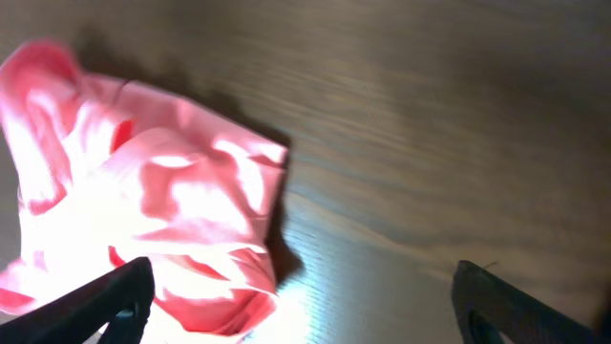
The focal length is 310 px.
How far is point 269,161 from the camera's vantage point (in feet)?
0.79

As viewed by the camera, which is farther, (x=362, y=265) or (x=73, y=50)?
(x=73, y=50)

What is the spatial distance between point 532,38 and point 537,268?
0.514 feet

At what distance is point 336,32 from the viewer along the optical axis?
238 millimetres

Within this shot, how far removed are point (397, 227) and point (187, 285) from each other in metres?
0.16

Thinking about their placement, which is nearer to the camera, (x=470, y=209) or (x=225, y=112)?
(x=470, y=209)

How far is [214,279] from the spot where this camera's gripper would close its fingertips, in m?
0.15

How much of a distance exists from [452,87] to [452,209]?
88 mm

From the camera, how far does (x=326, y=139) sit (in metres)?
0.24

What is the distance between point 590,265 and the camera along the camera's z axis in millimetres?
204

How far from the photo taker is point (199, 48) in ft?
0.87

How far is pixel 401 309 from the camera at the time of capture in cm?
23.3

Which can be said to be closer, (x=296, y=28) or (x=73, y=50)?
(x=296, y=28)

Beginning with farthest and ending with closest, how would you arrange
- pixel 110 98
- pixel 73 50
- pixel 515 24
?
1. pixel 73 50
2. pixel 110 98
3. pixel 515 24

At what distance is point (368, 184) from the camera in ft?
0.77

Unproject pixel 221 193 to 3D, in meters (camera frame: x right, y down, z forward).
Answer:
(-0.059, 0.017, 0.226)

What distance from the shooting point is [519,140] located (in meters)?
0.21

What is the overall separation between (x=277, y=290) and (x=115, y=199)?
5.53 inches

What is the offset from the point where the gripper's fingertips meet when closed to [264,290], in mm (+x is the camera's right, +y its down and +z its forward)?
(-28, 53, 132)

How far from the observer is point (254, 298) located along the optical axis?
23.3cm

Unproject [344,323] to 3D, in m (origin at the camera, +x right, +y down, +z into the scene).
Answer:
(0.033, 0.120, 0.243)

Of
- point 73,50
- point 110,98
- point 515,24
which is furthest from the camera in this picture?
point 73,50

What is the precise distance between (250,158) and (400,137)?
11.3cm

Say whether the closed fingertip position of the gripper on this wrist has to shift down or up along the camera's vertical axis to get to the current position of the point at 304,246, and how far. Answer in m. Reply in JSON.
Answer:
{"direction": "down", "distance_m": 0.025}

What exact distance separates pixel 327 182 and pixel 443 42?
13.1 cm

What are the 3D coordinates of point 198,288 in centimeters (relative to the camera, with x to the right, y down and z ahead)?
(-7.7, 8.7, 22.8)

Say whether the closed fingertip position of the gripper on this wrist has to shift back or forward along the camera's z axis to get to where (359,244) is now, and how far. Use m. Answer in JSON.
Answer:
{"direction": "forward", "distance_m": 0.144}
